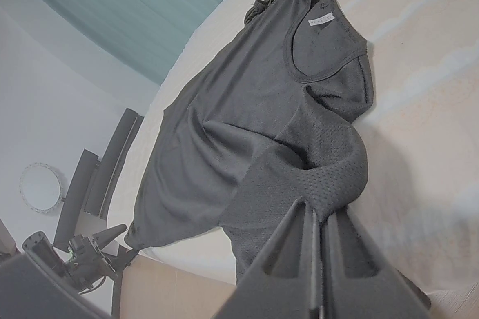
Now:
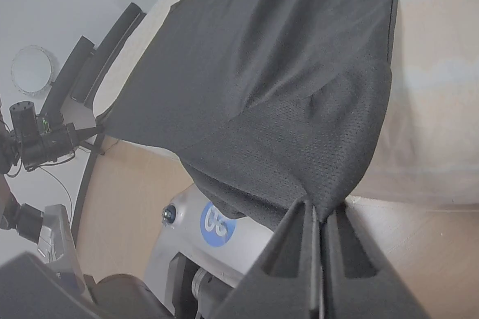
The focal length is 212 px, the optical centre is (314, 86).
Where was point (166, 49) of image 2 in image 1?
[163, 175]
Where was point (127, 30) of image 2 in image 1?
[128, 136]
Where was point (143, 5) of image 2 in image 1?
[139, 109]
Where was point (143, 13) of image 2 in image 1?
[141, 117]
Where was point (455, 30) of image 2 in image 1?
[471, 137]
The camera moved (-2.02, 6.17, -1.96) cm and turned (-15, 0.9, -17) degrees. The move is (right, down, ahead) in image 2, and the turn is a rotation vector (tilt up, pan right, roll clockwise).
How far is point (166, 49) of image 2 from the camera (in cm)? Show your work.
Same point in image 1: (163, 175)
Lens distortion: too large to triangulate
Estimated depth ≈ 36.6 cm
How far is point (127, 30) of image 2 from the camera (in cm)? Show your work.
Same point in image 1: (128, 136)
Lens distortion: too large to triangulate
Estimated depth ≈ 178.2 cm
